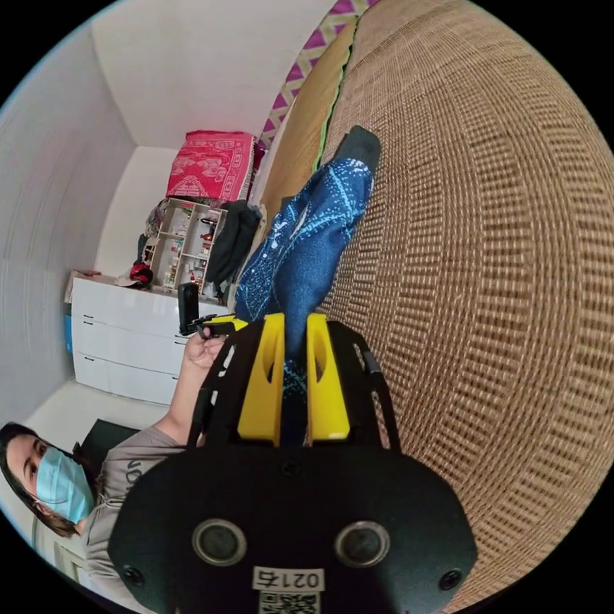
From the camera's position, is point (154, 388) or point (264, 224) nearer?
point (264, 224)

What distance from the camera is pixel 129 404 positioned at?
2.223 meters

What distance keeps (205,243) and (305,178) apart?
2850mm

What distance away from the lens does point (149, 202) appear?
2.510 m

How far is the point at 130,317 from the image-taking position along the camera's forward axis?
2.135 m

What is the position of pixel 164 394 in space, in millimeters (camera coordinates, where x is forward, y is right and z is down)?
(2496, -2247, 1362)

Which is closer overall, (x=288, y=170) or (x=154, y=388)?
(x=288, y=170)

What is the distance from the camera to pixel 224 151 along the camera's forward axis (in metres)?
2.245

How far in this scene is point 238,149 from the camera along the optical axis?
89.32 inches

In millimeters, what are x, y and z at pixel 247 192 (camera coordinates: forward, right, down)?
(2551, -843, -1658)

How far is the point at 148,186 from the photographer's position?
244.5 centimetres

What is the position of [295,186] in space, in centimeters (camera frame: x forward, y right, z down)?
(65.8, -3.9, -43.8)

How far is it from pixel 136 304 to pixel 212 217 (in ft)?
5.690

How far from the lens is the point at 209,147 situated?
218.4 centimetres

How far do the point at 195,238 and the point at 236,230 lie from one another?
251.4 cm

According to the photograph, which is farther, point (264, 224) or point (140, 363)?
point (140, 363)

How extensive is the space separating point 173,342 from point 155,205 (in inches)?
92.53

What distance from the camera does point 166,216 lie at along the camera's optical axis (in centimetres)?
249.7

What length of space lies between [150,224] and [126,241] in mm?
651

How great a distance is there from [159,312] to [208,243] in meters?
1.281

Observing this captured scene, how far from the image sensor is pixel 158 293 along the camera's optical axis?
2.349 meters
